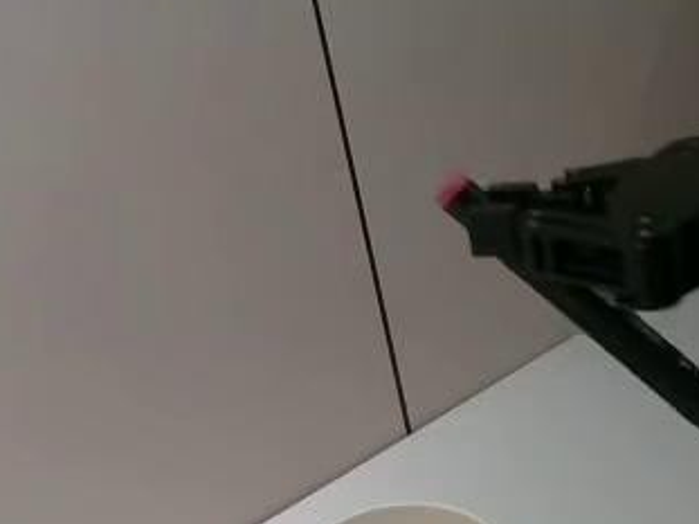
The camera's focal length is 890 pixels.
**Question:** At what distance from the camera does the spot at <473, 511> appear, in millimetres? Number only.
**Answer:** 558

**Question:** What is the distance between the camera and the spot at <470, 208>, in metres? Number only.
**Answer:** 0.328

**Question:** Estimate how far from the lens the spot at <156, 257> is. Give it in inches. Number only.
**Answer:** 20.2

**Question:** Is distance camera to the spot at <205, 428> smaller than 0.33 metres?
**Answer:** No

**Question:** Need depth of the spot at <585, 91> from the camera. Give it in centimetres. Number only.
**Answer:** 70.4

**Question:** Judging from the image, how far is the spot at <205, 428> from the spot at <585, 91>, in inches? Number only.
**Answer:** 15.2

